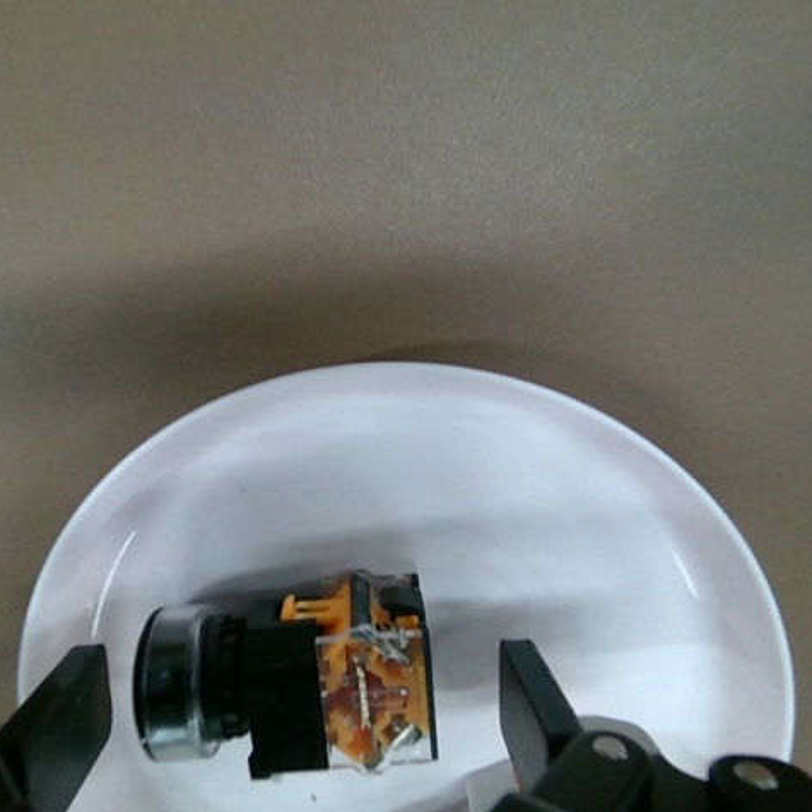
Relative to the fingertips, the closer of the orange switch at pixel x=293, y=676 and the plate at pixel x=515, y=496 is the orange switch.
